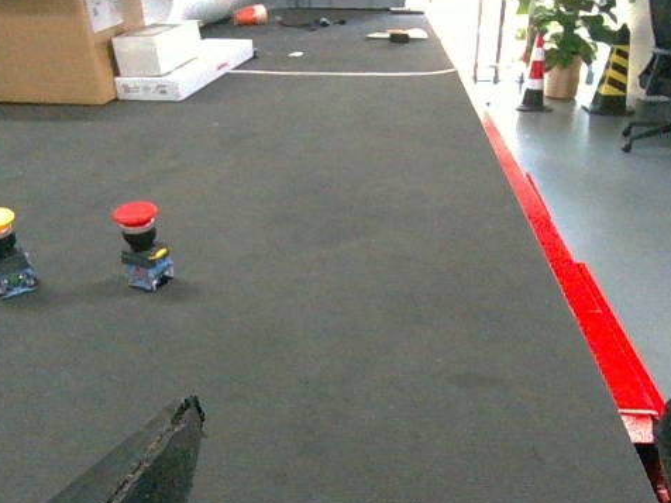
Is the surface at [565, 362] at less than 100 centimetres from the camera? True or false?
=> true
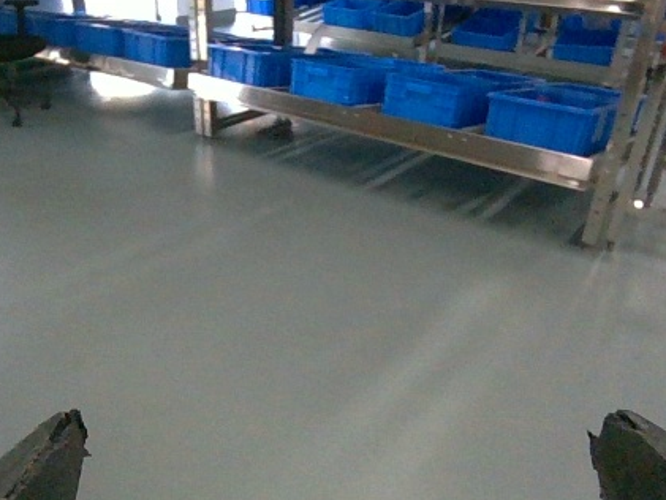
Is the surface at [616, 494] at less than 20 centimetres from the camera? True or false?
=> true
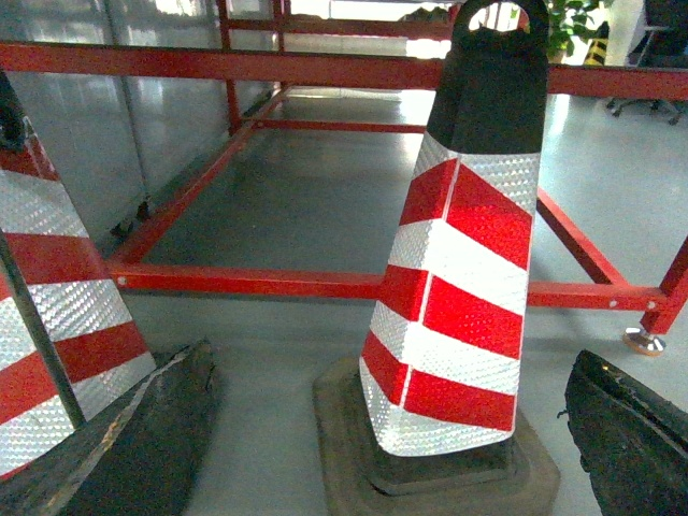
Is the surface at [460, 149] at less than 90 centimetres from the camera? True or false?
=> true
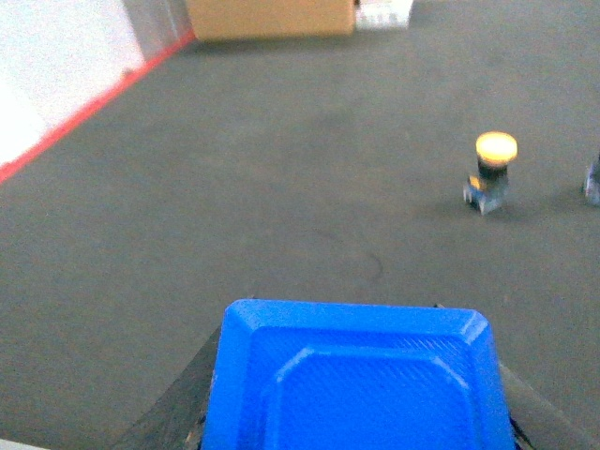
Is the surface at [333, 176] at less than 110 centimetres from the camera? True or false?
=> true
